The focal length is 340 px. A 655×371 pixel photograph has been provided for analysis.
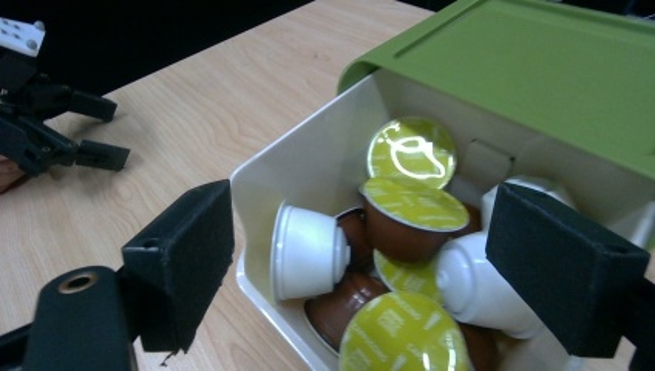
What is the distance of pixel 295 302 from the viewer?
178 millimetres

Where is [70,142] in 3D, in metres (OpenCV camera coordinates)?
(-0.214, -0.035, 0.278)

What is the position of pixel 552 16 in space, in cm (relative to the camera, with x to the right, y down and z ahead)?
(13.6, -10.2, 20.1)

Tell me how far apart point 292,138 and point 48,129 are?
0.241m

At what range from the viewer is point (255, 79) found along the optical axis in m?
0.409

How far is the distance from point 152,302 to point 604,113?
0.173m

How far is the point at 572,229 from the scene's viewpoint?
68 mm

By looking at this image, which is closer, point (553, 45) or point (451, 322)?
point (451, 322)

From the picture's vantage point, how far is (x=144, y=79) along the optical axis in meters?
0.435

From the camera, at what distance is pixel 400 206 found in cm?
15.9

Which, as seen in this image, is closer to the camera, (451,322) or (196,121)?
(451,322)

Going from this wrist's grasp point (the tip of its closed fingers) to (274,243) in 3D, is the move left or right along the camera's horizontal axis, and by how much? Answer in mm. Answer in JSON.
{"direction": "left", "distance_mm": 32}

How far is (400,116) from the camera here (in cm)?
21.7

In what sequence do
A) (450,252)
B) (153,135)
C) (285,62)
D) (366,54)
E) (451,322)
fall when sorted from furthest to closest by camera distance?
(285,62) > (153,135) > (366,54) > (450,252) > (451,322)

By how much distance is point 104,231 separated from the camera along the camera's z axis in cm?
27.7

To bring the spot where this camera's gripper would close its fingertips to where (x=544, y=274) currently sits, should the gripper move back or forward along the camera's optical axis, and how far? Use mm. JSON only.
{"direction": "back", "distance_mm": 38}

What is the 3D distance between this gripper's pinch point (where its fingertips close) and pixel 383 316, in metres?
0.064

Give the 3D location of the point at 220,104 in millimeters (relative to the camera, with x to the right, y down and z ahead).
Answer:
(-121, -92, 381)

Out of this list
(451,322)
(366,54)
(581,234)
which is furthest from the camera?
(366,54)

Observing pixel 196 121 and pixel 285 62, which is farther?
pixel 285 62

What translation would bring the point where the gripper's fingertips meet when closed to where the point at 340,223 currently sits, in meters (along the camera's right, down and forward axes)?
(-0.001, 0.016, 0.085)

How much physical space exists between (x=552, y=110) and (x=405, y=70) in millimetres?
66

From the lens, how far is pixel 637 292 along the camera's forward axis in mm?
61

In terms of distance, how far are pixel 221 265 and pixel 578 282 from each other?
79 millimetres

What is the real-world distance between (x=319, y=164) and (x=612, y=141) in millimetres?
129

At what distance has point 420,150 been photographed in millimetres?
206

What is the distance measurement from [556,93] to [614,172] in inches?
1.65
